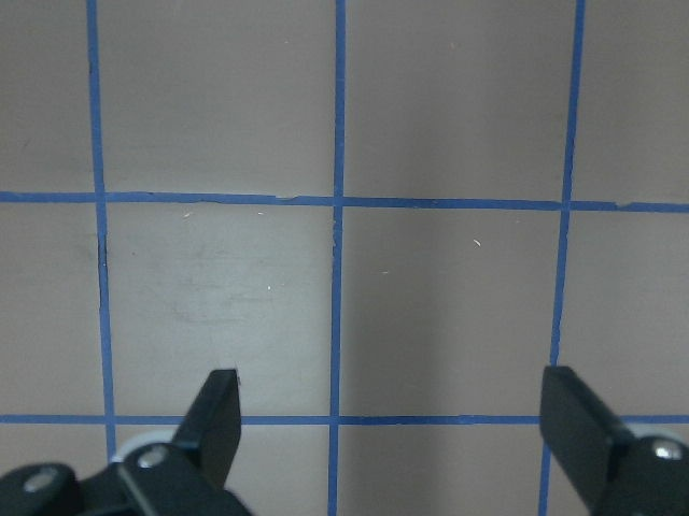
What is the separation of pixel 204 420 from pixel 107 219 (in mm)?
453

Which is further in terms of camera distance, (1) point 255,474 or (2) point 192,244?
(1) point 255,474

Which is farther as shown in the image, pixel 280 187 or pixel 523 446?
pixel 523 446

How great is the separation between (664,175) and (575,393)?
0.506m

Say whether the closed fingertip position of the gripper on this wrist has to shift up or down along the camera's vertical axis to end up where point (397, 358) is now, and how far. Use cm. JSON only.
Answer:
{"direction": "down", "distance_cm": 7.1}

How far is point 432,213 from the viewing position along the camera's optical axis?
20.61 inches

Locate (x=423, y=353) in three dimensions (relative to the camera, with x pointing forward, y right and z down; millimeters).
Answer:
(543, 76, 104)

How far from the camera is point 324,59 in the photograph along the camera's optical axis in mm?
498

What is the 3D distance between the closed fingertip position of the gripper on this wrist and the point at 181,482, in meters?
0.080

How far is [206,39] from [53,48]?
14.7 cm

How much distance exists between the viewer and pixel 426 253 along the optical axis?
0.529 meters

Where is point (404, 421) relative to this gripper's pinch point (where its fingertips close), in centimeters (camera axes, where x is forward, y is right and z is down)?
(39.3, 4.5, 14.3)

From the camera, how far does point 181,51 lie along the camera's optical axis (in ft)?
1.609

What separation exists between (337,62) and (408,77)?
0.237ft

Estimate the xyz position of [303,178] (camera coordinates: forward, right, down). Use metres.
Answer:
(0.512, -0.051, -0.079)

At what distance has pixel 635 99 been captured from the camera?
0.519 meters

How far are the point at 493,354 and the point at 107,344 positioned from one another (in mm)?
410

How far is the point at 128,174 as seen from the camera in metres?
0.503

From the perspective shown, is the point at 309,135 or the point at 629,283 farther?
the point at 629,283

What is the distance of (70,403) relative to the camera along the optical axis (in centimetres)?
53.0

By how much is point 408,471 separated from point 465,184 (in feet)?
1.054

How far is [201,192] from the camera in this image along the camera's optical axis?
50.9cm

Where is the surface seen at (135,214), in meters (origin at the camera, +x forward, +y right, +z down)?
(0.508, -0.220, -0.042)

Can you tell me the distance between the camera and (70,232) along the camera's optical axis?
50.8 centimetres

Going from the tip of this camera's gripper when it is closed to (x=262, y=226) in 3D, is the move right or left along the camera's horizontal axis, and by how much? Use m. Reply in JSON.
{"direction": "left", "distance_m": 0.105}
